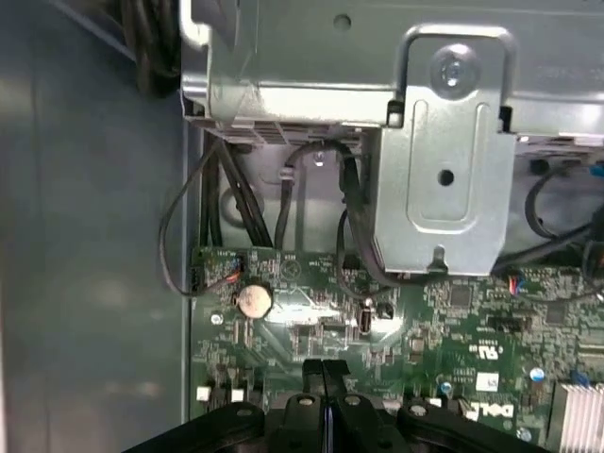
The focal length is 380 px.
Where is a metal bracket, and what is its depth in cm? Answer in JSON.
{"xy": [441, 174], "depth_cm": 13.5}
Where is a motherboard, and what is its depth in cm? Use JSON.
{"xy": [478, 342], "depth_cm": 22.7}
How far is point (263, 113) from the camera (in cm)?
13.9
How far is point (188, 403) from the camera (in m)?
0.236
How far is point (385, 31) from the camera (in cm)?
13.1
